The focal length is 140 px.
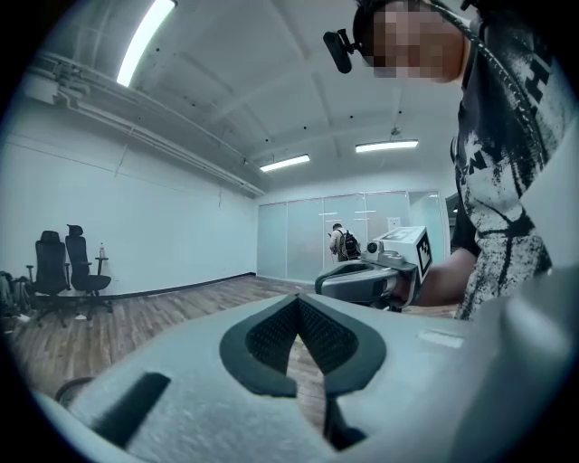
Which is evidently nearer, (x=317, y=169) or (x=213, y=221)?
(x=213, y=221)

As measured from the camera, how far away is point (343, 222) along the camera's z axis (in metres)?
3.425

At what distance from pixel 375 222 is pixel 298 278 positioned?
255.3cm

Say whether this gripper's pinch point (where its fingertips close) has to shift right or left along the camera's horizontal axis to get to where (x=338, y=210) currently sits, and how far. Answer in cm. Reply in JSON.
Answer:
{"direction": "right", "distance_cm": 115.7}

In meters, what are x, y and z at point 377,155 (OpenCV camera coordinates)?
(2.275, -2.039, 3.139)

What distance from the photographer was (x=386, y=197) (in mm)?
3032

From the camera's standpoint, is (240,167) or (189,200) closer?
(189,200)

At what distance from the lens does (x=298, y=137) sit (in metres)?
2.912

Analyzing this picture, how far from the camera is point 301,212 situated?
391.6cm

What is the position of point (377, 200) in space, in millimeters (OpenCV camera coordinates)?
(2107, -755, 3121)

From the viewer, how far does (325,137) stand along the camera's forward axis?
8.946 ft

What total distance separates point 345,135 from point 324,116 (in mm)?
741

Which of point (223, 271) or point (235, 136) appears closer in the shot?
point (235, 136)

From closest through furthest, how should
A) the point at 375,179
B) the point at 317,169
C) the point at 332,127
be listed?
1. the point at 332,127
2. the point at 375,179
3. the point at 317,169

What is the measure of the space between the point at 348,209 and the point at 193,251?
157.03 inches

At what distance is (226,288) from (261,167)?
3.051 metres

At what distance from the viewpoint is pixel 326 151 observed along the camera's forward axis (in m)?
3.417

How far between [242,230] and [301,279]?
2348 mm

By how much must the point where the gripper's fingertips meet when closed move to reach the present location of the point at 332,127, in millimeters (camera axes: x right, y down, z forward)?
(842, -2374, 2500)

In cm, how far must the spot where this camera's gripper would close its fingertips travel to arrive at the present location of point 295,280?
395.3

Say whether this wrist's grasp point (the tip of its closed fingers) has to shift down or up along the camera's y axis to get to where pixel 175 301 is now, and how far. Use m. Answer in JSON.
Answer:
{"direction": "down", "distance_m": 1.240}

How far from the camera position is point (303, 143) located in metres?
2.950

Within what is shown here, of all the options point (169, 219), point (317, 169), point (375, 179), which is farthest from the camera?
point (317, 169)

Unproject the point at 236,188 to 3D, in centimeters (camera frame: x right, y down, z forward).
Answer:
(-180.2, -128.0, 391.7)

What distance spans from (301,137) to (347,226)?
247.3 cm

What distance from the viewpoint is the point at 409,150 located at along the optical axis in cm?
274.6

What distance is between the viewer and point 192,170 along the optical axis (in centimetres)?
266.0
